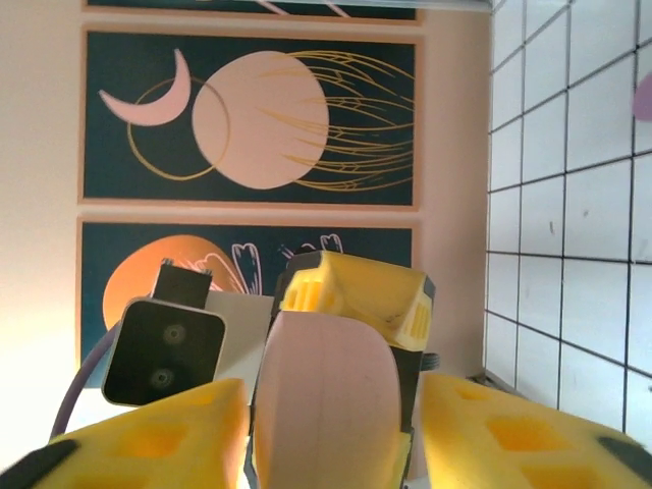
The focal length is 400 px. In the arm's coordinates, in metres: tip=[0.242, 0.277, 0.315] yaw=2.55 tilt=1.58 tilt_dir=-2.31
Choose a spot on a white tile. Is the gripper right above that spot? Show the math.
White tile: pixel (594, 316)
Going straight down, the gripper lands: right of the picture
Gap right in the picture ≈ -0.124 m
Gap up in the picture ≈ 0.307 m
Picture right, in the arm's axes = (cos(yaw), sin(yaw)) = (cos(2.55), sin(2.55)) = (-0.830, 0.558)
Picture up, in the arm's axes = (-sin(yaw), cos(yaw)) = (-0.558, -0.830)
Move = gap right × picture right + gap up × picture up = -0.124 × (-0.830, 0.558) + 0.307 × (-0.558, -0.830) = (-0.068, -0.324) m
Target = tip + move = (0.242, 0.277) + (-0.068, -0.324) = (0.174, -0.047) m
Length of the move = √((-0.068)² + (-0.324)²) = 0.331 m
Lined up (within 0.02 m)? 0.331 ≥ 0.02, so no
